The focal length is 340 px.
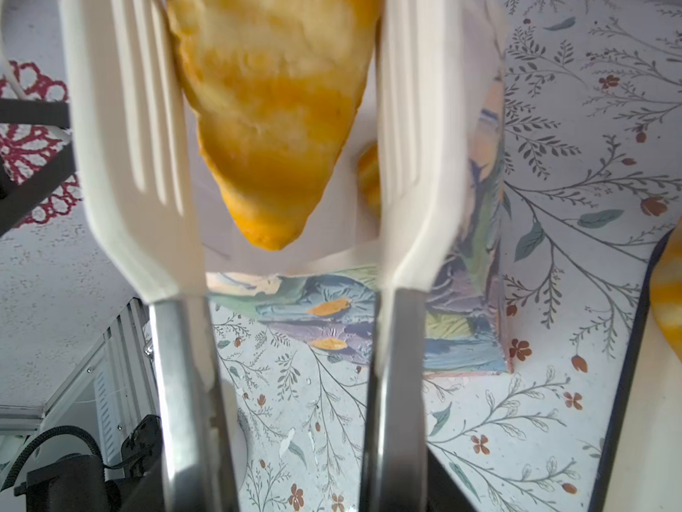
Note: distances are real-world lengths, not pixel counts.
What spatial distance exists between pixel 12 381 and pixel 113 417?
0.736ft

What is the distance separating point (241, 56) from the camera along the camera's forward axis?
0.257 ft

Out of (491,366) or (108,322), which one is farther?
(108,322)

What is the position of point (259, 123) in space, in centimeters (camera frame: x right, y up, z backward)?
(-2.2, 3.3, -8.6)

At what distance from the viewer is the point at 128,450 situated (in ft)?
1.462

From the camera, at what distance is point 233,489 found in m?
0.064

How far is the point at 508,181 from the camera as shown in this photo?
36.5 cm

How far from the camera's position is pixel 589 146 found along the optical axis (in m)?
0.343

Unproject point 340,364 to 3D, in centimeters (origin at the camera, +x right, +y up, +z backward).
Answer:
(-0.3, -10.9, -37.5)

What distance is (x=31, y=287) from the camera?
18.56 inches

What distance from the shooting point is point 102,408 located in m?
0.522

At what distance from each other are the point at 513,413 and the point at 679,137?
0.254 metres

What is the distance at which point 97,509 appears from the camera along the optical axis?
0.309m

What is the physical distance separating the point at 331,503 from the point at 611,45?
501mm

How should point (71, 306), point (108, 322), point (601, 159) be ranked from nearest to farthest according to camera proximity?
point (601, 159) → point (71, 306) → point (108, 322)

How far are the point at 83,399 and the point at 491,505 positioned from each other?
0.631m

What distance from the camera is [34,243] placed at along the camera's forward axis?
0.441 m

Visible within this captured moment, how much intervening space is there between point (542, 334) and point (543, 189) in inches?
5.10

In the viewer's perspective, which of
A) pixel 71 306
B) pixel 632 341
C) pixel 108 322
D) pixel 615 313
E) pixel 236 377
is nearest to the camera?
pixel 632 341

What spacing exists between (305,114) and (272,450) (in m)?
0.377

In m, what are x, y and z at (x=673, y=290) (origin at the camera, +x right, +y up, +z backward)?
(0.214, -0.020, -0.252)

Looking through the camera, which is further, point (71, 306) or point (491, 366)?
point (71, 306)
